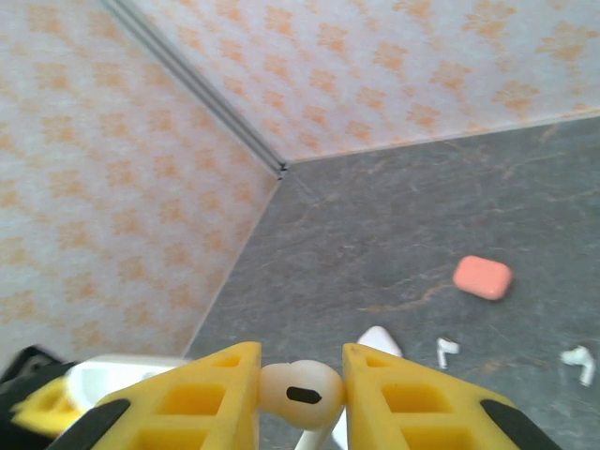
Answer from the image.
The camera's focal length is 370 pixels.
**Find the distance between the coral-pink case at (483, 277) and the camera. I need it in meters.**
0.414 meters or so.

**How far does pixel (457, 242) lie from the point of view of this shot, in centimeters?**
Close to 48.5 centimeters.

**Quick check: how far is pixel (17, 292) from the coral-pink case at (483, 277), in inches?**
That's roughly 28.1 inches.

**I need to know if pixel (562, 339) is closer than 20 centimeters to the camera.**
No.

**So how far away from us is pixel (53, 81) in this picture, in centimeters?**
64.0 centimeters, roughly.

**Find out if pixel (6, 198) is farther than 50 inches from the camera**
No.

